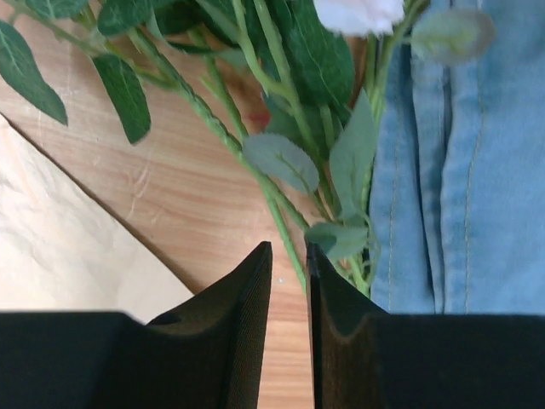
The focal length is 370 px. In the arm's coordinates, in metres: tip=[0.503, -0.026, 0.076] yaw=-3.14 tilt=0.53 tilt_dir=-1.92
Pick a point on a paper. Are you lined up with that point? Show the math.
Paper: pixel (45, 256)
Going straight down, the gripper lands at: (275, 208)
Offset right in the picture ≈ -0.116 m
Offset up in the picture ≈ -0.019 m
Picture right, in the arm's axes = (cos(yaw), sin(yaw)) = (cos(-3.14), sin(-3.14)) = (-1.000, -0.002)
Picture up, in the arm's axes = (-sin(yaw), cos(yaw)) = (0.002, -1.000)
Move = offset right × picture right + offset up × picture up = -0.116 × (-1.000, -0.002) + (-0.019) × (0.002, -1.000) = (0.116, 0.019) m
Target = tip + move = (0.503, -0.026) + (0.116, 0.019) = (0.619, -0.007) m
Length of the move = √(0.116² + 0.019²) = 0.118 m
Lined up (within 0.02 m)? 0.118 ≥ 0.02, so no
